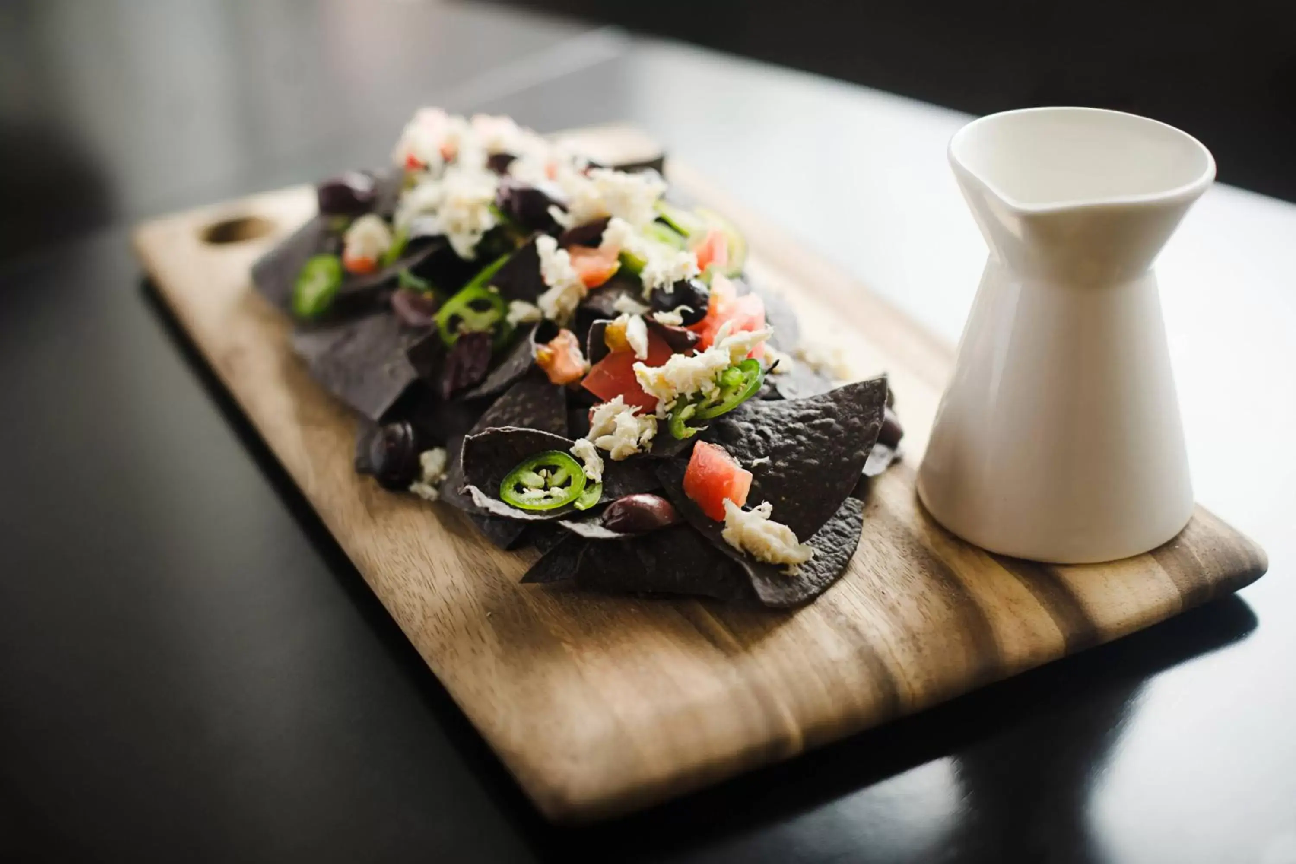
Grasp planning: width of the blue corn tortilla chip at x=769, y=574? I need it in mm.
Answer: About 50 mm
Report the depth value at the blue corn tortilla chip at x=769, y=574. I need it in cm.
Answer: About 47.9 cm
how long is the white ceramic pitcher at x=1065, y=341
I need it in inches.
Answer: About 4.6 in
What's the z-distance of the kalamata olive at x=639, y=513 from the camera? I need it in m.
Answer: About 0.481 m
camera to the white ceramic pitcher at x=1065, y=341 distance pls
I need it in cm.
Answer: About 46.7 cm
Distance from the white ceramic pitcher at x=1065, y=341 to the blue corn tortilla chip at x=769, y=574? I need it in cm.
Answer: About 9.6 cm
